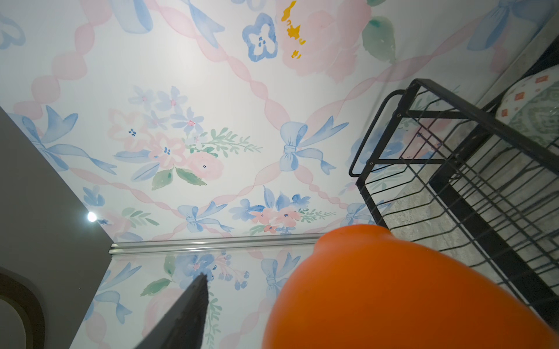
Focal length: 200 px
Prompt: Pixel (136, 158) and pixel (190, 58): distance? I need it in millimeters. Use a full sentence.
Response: The estimated distance from pixel (190, 58) to pixel (136, 158) is 267 mm.

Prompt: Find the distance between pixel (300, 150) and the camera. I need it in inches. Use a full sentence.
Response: The depth of pixel (300, 150) is 19 in.

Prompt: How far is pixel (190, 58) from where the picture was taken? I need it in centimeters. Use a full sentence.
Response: The distance between the lens and pixel (190, 58) is 33 cm.

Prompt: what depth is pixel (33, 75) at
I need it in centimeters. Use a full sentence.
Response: Along the camera's viewing axis, pixel (33, 75) is 33 cm out.

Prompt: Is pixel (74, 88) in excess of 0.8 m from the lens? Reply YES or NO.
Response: NO

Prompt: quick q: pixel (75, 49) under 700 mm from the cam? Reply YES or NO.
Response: YES

